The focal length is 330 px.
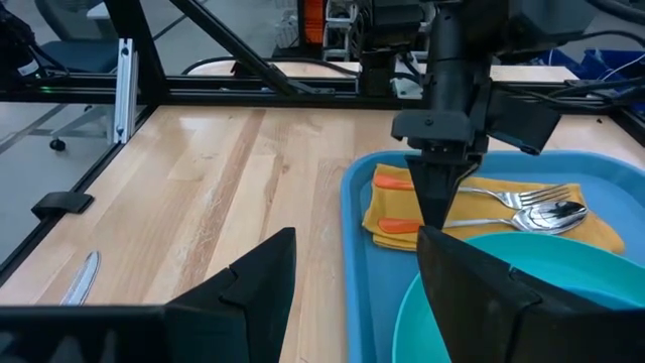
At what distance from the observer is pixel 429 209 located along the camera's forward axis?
30.0 centimetres

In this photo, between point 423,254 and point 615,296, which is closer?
point 423,254

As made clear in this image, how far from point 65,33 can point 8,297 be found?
2225mm

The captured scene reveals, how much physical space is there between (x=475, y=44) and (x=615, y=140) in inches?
13.38

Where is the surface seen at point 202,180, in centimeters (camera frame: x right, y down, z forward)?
(-15.2, -0.4, 40.5)

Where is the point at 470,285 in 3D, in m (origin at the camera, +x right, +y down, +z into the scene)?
(0.033, 0.023, 0.074)

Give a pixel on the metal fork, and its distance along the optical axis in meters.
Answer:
[529, 197], 0.369 meters

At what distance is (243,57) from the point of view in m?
0.486

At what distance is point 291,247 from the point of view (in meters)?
0.091

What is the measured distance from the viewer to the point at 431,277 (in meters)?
0.093

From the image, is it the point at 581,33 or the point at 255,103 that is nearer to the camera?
the point at 581,33

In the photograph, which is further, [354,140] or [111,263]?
[354,140]

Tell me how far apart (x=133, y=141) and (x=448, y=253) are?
499 millimetres

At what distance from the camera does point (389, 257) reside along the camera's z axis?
32.0 cm

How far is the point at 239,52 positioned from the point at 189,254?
0.307 meters

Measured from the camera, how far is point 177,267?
312mm

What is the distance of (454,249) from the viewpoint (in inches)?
3.33

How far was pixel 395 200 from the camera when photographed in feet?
1.215
